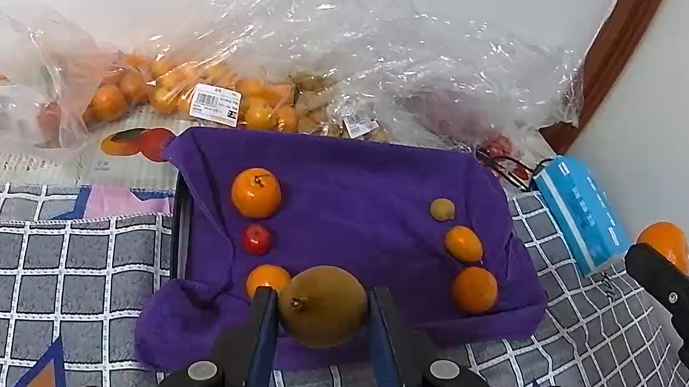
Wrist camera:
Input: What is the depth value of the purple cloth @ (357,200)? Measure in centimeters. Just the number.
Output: 37.9
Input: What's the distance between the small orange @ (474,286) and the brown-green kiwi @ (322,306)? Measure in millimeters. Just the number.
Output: 244
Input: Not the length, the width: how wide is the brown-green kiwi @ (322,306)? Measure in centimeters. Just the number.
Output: 2.6
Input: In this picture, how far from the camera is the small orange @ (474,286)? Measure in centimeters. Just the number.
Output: 30.8
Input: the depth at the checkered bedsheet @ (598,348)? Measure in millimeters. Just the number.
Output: 324
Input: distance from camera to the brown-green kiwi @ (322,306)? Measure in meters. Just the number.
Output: 0.108
